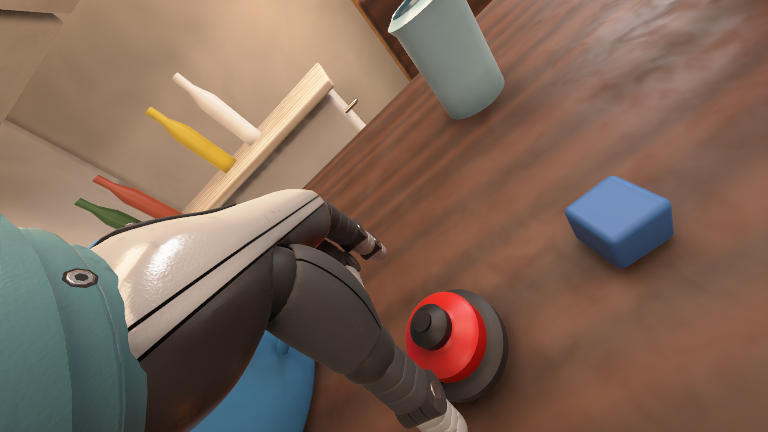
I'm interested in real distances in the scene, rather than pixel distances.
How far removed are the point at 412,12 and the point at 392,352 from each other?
0.296 metres

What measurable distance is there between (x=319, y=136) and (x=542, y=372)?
3.444 feet

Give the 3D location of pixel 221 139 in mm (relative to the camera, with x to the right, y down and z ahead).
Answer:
(-1099, -517, 1874)

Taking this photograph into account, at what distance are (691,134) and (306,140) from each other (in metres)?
1.044

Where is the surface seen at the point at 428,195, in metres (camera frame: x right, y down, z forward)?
(0.050, -0.023, 0.308)

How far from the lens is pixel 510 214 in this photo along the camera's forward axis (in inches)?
8.91

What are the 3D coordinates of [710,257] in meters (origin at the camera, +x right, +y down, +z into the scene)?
(0.163, 0.021, 0.138)

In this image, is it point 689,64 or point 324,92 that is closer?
point 689,64

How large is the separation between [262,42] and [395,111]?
5.261ft

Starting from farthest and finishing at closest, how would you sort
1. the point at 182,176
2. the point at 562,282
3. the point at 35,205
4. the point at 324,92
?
the point at 182,176 > the point at 35,205 > the point at 324,92 > the point at 562,282

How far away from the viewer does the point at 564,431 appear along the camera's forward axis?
13.7cm

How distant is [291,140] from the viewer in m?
1.050

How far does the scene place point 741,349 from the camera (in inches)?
4.59

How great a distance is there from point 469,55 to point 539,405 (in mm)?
308

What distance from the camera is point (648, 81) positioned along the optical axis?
0.213 metres

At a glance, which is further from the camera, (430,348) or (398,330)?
(398,330)

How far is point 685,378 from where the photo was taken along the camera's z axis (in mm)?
122

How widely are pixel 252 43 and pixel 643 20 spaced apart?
191.5 cm

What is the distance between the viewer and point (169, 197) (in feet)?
6.536

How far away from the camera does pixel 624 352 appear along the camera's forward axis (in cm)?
13.9

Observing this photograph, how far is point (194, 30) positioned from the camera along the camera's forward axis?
154.3 centimetres

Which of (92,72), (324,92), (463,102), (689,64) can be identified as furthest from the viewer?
(92,72)
